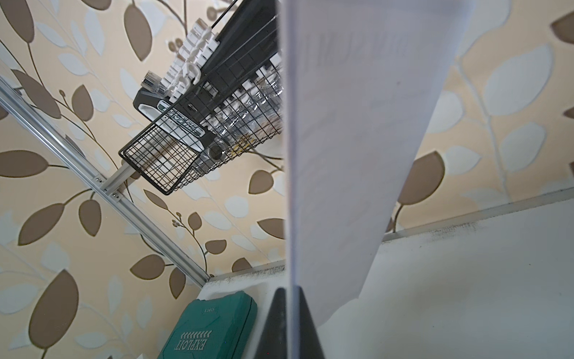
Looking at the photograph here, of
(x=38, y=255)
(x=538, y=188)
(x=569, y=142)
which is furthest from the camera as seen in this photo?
(x=38, y=255)

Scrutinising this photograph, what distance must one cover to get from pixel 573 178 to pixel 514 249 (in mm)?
138

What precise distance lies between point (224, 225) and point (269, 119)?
0.471 meters

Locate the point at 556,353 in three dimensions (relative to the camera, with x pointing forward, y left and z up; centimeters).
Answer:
(25.9, -27.4, -16.5)

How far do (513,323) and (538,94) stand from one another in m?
0.270

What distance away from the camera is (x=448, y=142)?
1.254 feet

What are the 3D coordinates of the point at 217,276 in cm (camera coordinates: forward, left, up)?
(84.7, 23.6, -30.3)

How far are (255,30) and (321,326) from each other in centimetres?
45.2

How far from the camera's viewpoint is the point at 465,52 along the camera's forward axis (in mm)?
308

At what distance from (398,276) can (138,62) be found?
23.49 inches

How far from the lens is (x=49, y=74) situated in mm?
535

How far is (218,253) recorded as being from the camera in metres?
0.772

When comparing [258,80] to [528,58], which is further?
[528,58]

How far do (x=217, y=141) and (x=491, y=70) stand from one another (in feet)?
1.245

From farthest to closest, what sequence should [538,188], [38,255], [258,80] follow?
[38,255] > [538,188] > [258,80]

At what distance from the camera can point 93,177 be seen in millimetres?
696

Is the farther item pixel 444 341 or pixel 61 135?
pixel 61 135

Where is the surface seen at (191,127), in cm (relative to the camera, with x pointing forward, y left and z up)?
(35.6, 14.1, 7.4)

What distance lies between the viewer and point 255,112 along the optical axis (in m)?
0.280

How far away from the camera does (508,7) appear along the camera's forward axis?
10.70 inches

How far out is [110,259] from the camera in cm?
69.8

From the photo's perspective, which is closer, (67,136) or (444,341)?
(444,341)

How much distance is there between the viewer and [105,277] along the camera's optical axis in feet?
2.232
